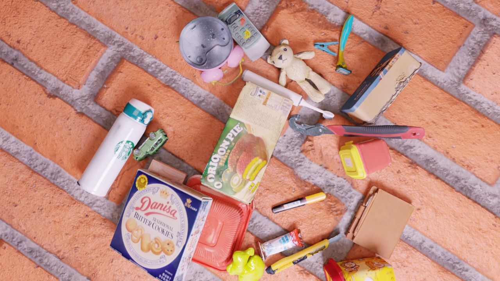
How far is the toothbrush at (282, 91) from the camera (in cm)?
79.0
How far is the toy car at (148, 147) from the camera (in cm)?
79.8
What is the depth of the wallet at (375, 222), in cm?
78.1
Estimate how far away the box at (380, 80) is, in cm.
76.2
